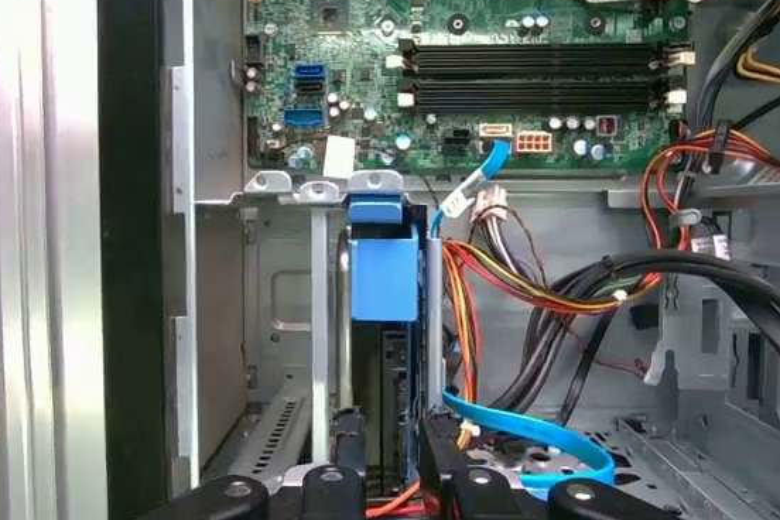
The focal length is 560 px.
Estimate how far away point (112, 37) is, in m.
0.165
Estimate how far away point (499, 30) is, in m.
0.312
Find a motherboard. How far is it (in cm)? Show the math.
Position in the image: (426, 26)
Endpoints: (246, 31), (688, 31)
Span in pixels = 688 - 246 = 442 px
Real span ≈ 24.7 cm
Distance from the camera = focal length · real span / span in pixels = 560 · 24.7 / 442 = 31.3 cm
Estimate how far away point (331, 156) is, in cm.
26.9
